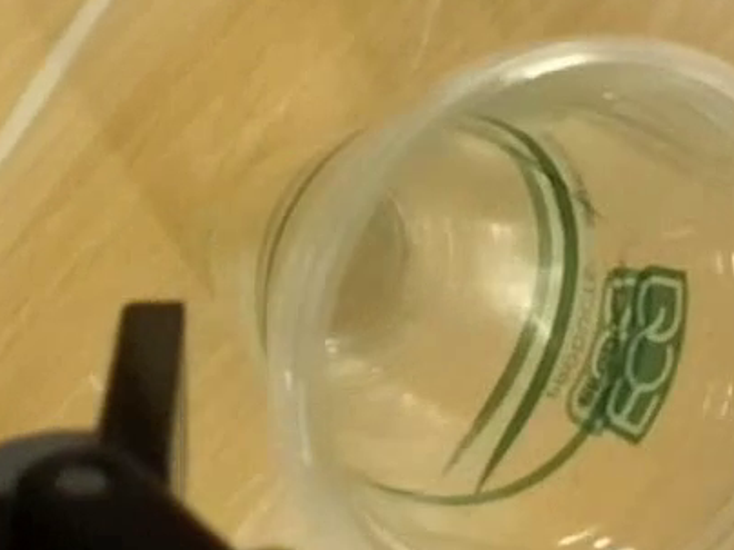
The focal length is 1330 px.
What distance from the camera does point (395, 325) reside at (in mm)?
318

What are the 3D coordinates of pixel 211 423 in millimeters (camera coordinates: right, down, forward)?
(-37, 35, 313)

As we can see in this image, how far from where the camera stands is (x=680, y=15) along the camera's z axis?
0.327 meters

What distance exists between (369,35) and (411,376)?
81mm

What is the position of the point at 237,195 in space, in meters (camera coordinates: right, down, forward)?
(-0.030, -0.018, 0.303)

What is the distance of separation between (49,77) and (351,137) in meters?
0.070

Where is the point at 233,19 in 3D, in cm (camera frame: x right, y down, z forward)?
(-3.0, -5.6, 29.5)

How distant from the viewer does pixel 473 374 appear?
1.041 feet

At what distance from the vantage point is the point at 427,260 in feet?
1.039

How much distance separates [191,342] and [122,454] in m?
0.187

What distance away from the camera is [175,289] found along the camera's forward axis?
11.95 inches

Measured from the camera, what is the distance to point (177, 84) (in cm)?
29.4

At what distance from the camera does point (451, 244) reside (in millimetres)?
316

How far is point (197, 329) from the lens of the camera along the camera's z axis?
1.007ft

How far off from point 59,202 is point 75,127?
0.017 m

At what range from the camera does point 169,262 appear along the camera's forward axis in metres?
0.302
